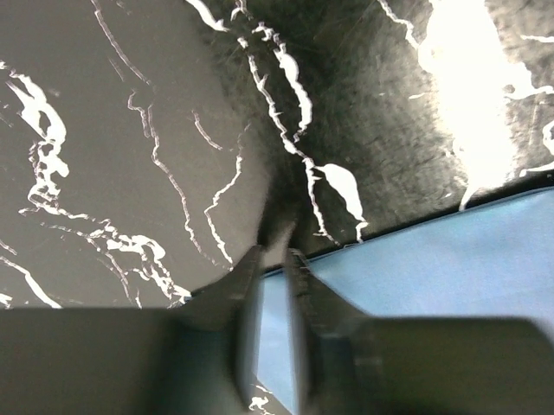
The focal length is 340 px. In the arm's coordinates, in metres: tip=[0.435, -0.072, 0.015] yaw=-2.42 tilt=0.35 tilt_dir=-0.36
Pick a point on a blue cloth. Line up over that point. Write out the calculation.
Blue cloth: at (481, 261)
Going straight down, the gripper lands at: (275, 250)
Gap right in the image ≈ 0.084 m
Gap up in the image ≈ 0.009 m, after correcting for the viewing angle (in raw pixels, the point is below the landing spot)
Image right, in the arm's axes = (cos(yaw), sin(yaw)) = (cos(-2.42), sin(-2.42)) = (-0.751, -0.661)
Image up, in the arm's axes = (-sin(yaw), cos(yaw)) = (0.661, -0.751)
Move = gap right · image right + gap up · image up = 0.084 · (-0.751, -0.661) + 0.009 · (0.661, -0.751) = (-0.057, -0.062) m
New position = tip + move = (0.435, -0.072) + (-0.057, -0.062) = (0.378, -0.134) m
Length of the move = √((-0.057)² + (-0.062)²) = 0.084 m
Lined up to begin with (within 0.02 m)? 0.084 ≥ 0.02, so no
